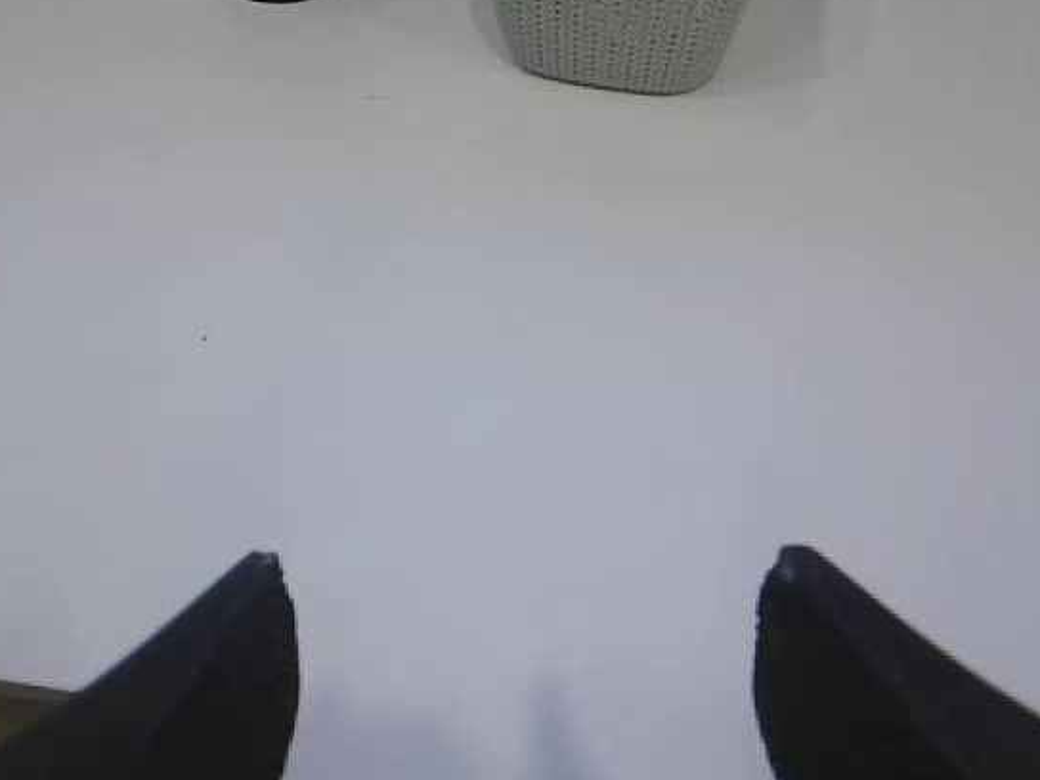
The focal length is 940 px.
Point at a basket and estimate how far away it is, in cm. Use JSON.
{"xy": [628, 33], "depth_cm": 49.9}
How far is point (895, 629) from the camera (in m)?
0.094
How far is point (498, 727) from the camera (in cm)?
31.5
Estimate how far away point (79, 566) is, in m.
0.346
